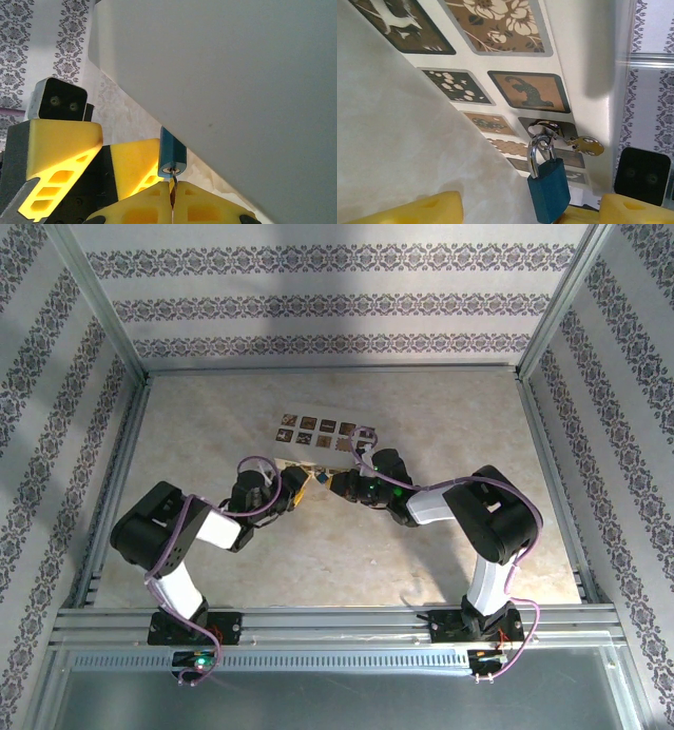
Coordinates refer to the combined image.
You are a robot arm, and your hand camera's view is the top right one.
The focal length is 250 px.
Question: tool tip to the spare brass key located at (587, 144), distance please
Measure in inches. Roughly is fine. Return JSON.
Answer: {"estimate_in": 2}

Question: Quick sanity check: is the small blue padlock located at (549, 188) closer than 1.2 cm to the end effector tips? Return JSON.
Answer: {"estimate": false}

